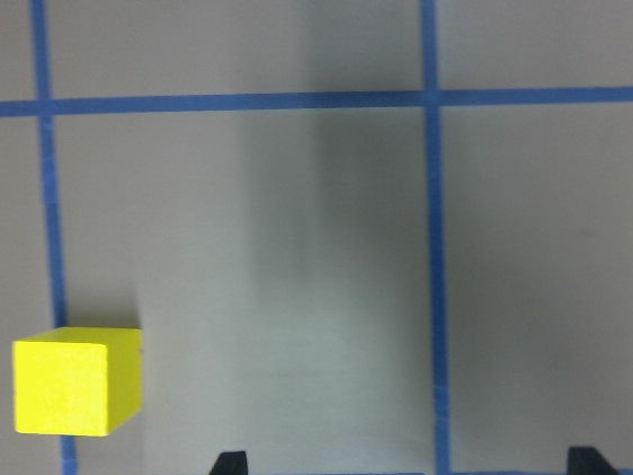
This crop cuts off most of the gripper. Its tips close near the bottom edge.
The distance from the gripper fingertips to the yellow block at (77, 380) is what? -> 22.7 centimetres
